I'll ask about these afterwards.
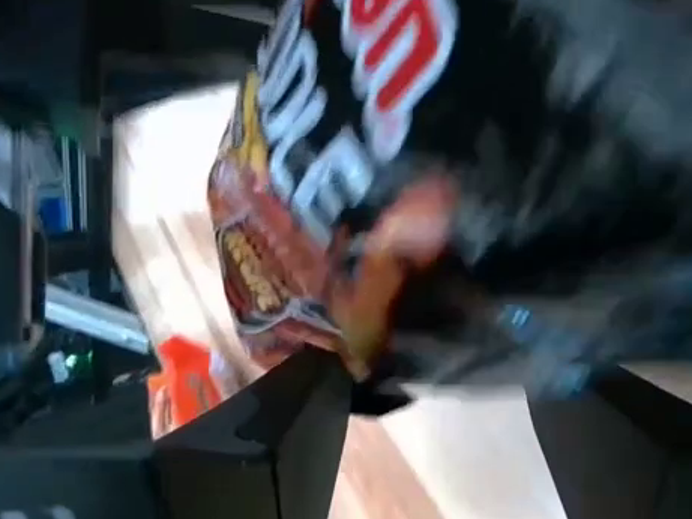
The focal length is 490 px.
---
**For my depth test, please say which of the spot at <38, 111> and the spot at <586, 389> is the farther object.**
The spot at <38, 111>

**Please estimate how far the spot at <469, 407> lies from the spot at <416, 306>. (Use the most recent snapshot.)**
0.082 m

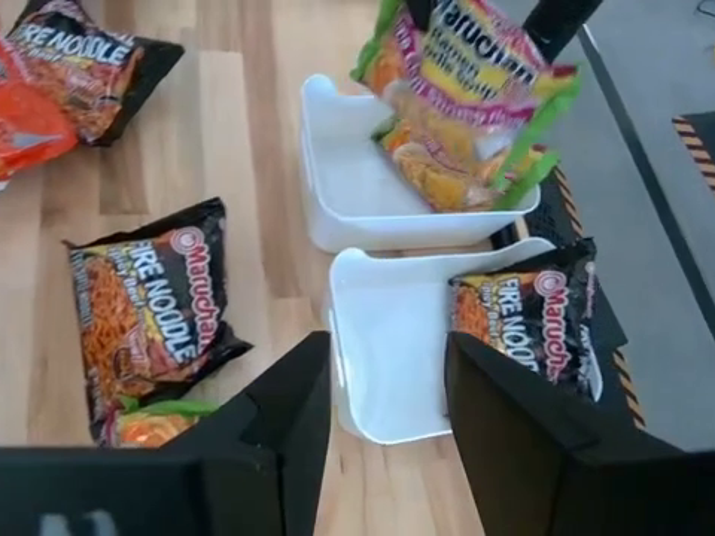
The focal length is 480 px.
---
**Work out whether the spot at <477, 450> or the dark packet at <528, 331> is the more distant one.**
The dark packet at <528, 331>

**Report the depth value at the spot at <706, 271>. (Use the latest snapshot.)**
1.734 m

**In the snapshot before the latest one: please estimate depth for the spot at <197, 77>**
0.137 m

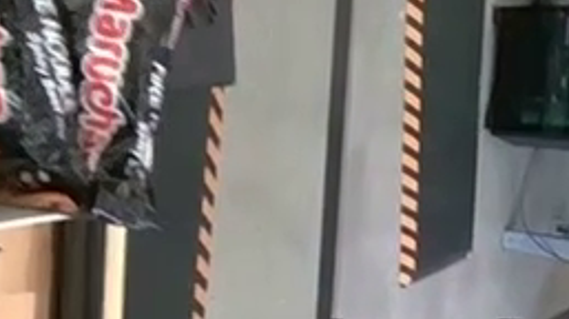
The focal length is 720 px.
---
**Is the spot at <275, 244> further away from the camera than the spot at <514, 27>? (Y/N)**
N

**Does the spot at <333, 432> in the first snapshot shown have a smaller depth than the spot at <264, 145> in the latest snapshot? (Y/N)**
Y

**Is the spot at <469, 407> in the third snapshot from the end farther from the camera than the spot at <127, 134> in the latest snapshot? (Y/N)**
N

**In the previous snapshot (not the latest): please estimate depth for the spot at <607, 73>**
2.029 m

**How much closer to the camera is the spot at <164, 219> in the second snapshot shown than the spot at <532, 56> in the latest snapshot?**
2.086 m

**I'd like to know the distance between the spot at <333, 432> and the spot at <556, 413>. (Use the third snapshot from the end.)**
0.040 m

